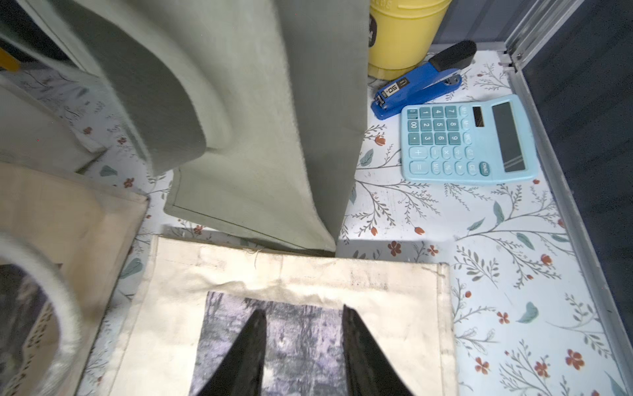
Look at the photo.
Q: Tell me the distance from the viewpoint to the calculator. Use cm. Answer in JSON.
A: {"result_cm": 31}
